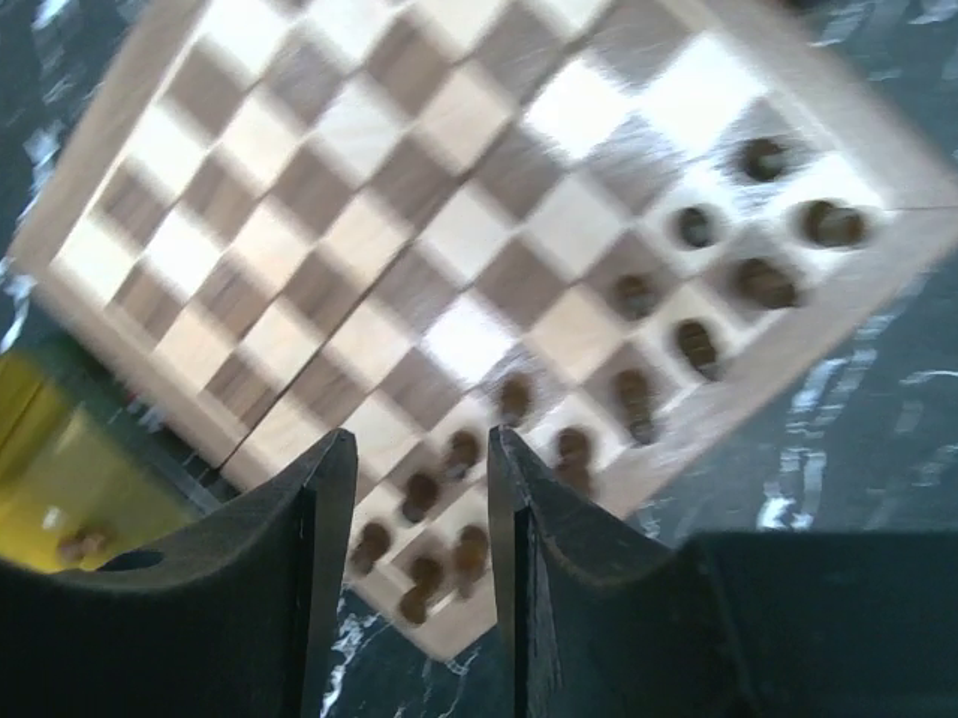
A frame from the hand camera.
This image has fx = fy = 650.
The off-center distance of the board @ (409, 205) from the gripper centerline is 0.3 inches to the left.
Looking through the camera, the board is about 10.1 inches away.
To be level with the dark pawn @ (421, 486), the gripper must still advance 2.4 inches.
